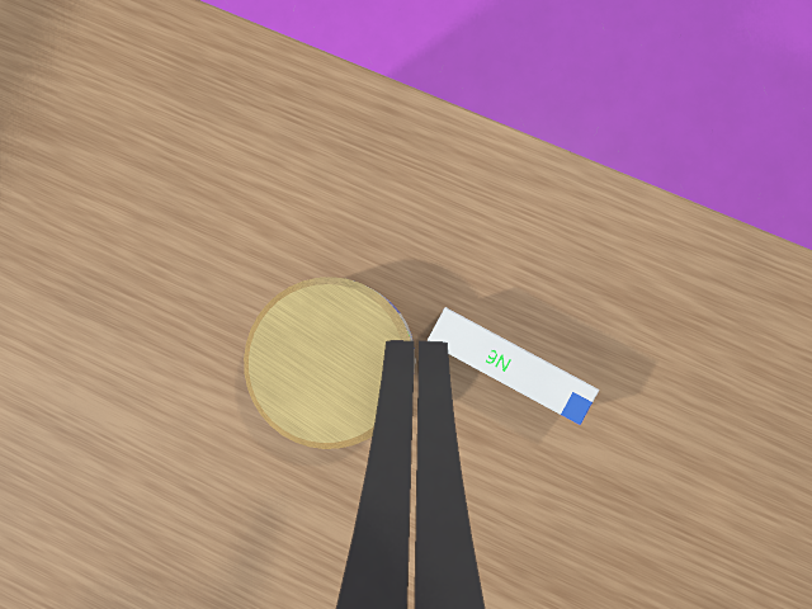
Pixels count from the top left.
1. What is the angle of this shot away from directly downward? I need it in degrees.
Approx. 4°
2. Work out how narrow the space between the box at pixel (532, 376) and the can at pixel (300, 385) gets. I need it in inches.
Approx. 0.3 inches
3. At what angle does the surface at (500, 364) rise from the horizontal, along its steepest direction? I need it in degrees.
Approx. 0°
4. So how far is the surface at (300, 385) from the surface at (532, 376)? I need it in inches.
Approx. 4.4 inches
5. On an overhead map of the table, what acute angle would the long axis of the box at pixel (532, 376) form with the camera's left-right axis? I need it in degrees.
Approx. 28°
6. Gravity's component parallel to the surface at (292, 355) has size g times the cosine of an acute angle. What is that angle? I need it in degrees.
Approx. 90°
